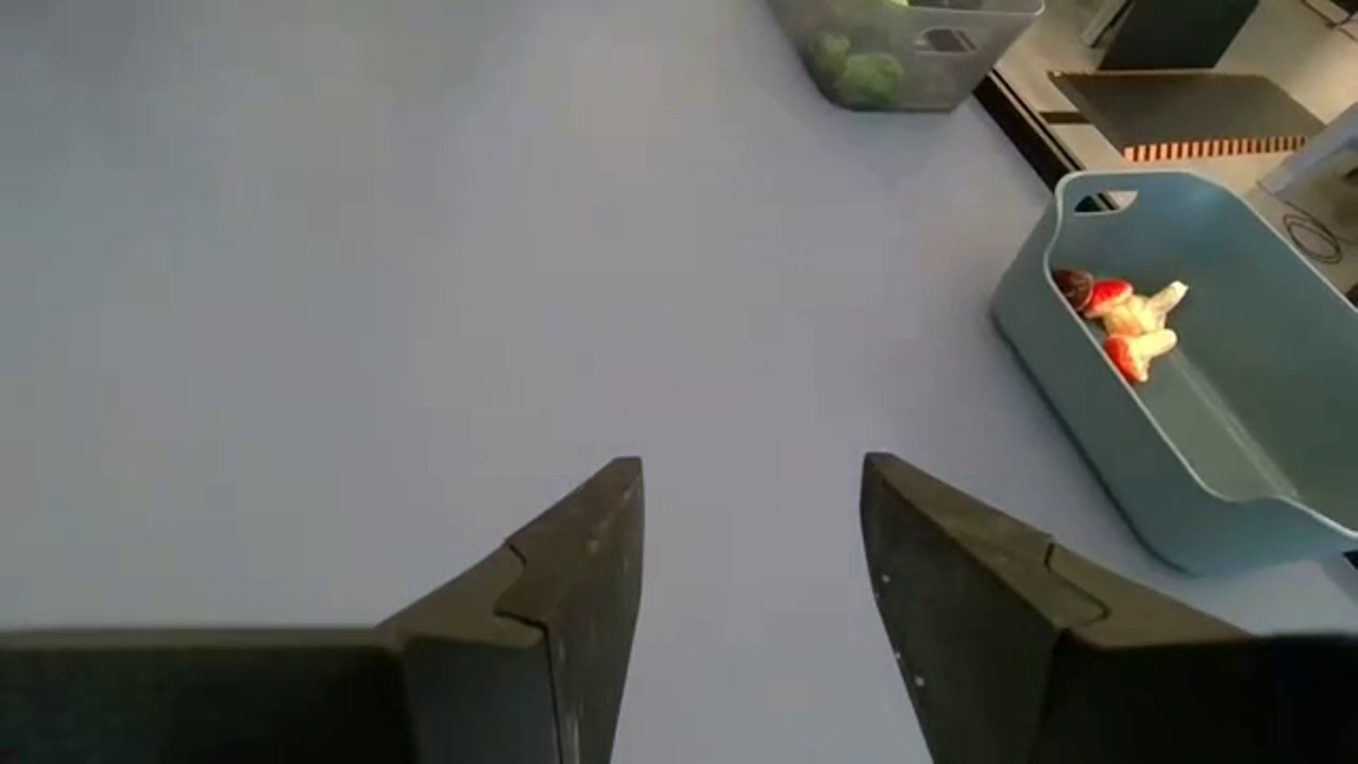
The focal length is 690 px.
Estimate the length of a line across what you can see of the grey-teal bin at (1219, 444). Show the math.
Actual size ≈ 20.3 cm
Edges: (1079, 174), (1333, 553)
Size in pixels = √((1333 − 1079)² + (553 − 174)²) = 456 px
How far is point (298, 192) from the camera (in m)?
0.32
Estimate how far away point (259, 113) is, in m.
0.34
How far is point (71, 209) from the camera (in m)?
0.29
